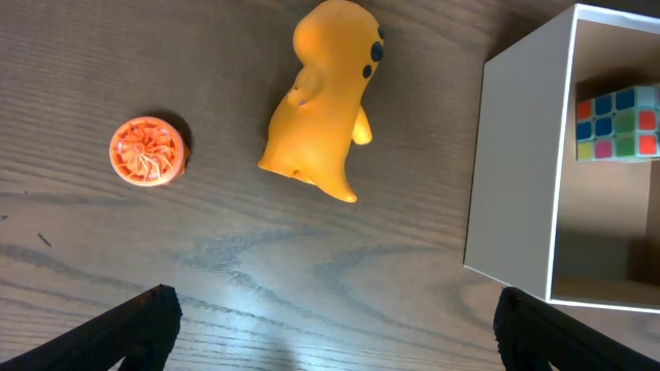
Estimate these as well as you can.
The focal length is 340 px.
After a horizontal flip of the picture, would the colour cube at pixel [617, 130] sit further to the right or left than the yellow toy?
Left
From the camera's view, the colour cube at pixel [617, 130] is on which side of the yellow toy: left or right?
Right
